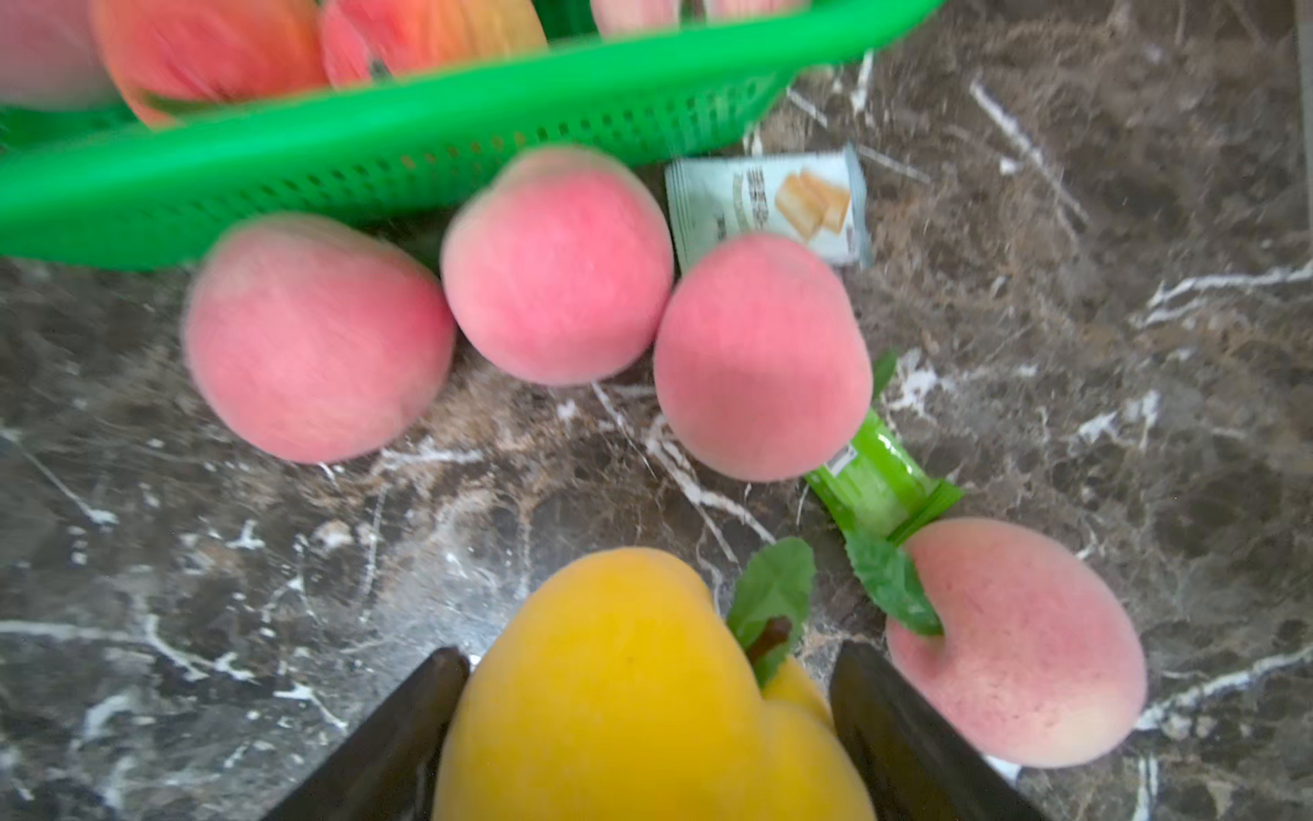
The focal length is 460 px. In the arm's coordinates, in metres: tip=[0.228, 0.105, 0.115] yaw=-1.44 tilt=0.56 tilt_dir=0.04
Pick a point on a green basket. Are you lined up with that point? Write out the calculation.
Green basket: at (116, 195)
Going straight down, the gripper lands at: (657, 669)
Error right in the picture ≈ -0.126 m
Error up in the picture ≈ 0.097 m
Picture right, in the arm's axes = (cos(yaw), sin(yaw)) = (cos(-1.44), sin(-1.44)) = (0.130, -0.991)
Picture up, in the arm's axes = (-sin(yaw), cos(yaw)) = (0.991, 0.130)
Move = error right × picture right + error up × picture up = -0.126 × (0.130, -0.991) + 0.097 × (0.991, 0.130) = (0.080, 0.137) m
New position = tip + move = (0.228, 0.105) + (0.080, 0.137) = (0.308, 0.242) m
Length of the move = √(0.080² + 0.137²) = 0.159 m
Lined up (within 0.02 m)? 0.159 ≥ 0.02, so no
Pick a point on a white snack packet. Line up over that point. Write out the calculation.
White snack packet: at (790, 195)
Going straight down, the gripper lands at: (657, 669)
Error right in the picture ≈ 0.063 m
Error up in the picture ≈ 0.147 m
Picture right, in the arm's axes = (cos(yaw), sin(yaw)) = (cos(-1.44), sin(-1.44)) = (0.130, -0.991)
Picture up, in the arm's axes = (-sin(yaw), cos(yaw)) = (0.991, 0.130)
Move = error right × picture right + error up × picture up = 0.063 × (0.130, -0.991) + 0.147 × (0.991, 0.130) = (0.154, -0.043) m
New position = tip + move = (0.228, 0.105) + (0.154, -0.043) = (0.382, 0.062) m
Length of the move = √(0.154² + (-0.043)²) = 0.160 m
Lined up to begin with (within 0.02 m)? 0.160 ≥ 0.02, so no
